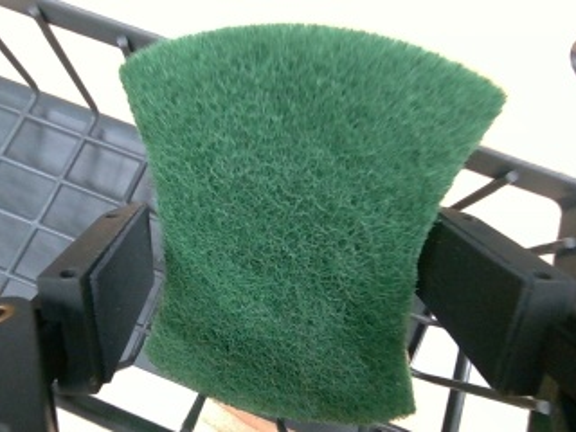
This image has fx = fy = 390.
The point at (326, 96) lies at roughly 8 centimetres from the camera.
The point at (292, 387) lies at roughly 10 centimetres from the camera.
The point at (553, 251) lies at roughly 9 centimetres from the camera.
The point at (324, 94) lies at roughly 8 centimetres from the camera.
